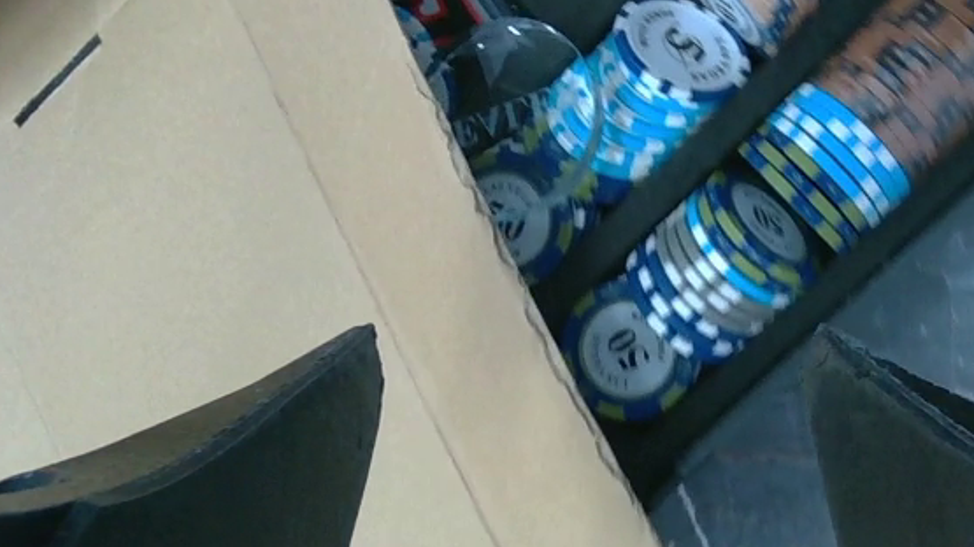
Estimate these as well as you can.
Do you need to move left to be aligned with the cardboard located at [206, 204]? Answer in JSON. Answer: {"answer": true}
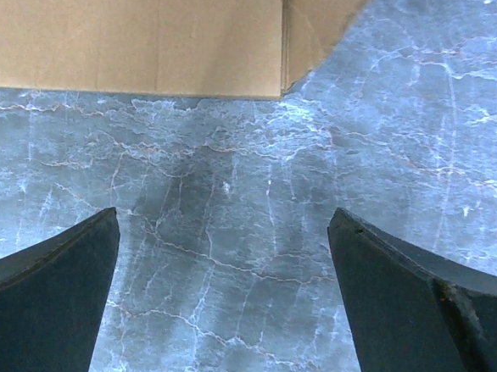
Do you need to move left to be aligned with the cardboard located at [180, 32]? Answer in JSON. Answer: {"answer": true}
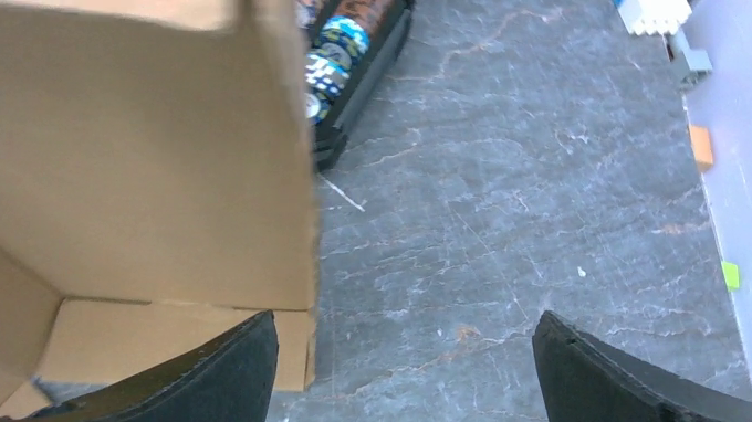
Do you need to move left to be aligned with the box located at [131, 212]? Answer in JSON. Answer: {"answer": true}
